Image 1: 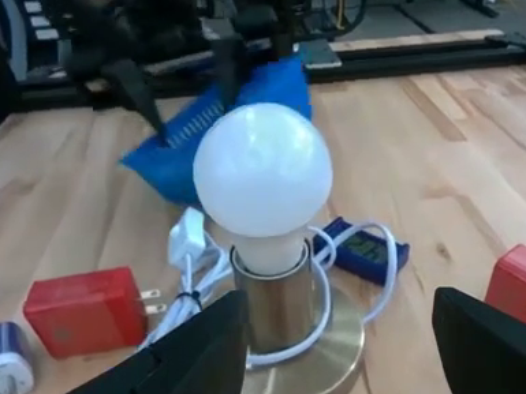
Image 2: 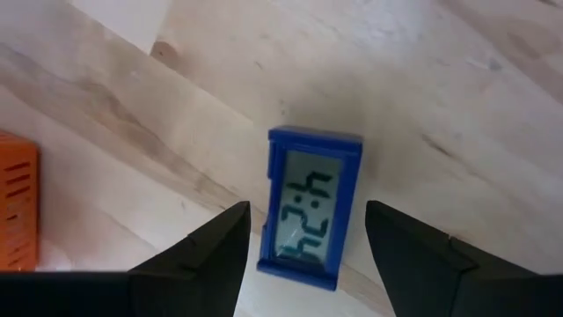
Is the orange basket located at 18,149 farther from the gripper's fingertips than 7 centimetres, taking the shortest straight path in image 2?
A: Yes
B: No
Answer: A
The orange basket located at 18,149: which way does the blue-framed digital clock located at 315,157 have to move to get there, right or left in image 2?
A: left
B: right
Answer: A
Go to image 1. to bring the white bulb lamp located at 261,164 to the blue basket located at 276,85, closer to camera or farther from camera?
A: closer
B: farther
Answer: B
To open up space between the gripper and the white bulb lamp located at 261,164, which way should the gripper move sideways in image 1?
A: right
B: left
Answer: A
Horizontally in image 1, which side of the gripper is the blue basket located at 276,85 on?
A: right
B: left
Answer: B
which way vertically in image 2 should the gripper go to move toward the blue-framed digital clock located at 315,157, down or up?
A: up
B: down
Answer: A
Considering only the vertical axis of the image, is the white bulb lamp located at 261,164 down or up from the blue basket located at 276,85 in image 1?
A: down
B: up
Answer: A
